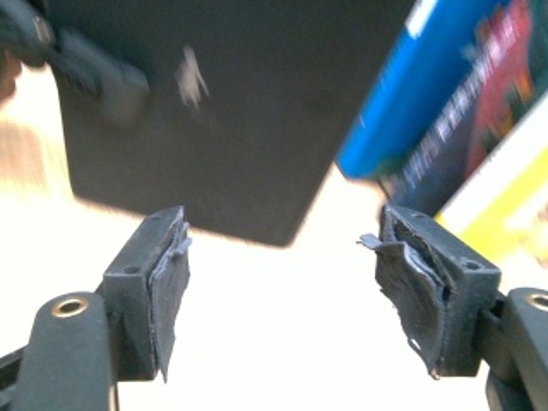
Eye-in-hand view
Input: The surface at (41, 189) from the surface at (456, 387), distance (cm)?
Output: Around 28.3 cm.
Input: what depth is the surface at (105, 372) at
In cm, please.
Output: The camera is 4.8 cm from the surface at (105, 372).
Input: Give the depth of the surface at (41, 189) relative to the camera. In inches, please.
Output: 9.3 in from the camera.
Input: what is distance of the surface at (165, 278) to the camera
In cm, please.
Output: It's 7.5 cm away.
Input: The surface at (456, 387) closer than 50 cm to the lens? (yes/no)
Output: Yes.
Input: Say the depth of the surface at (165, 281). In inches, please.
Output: Looks like 3.0 in.
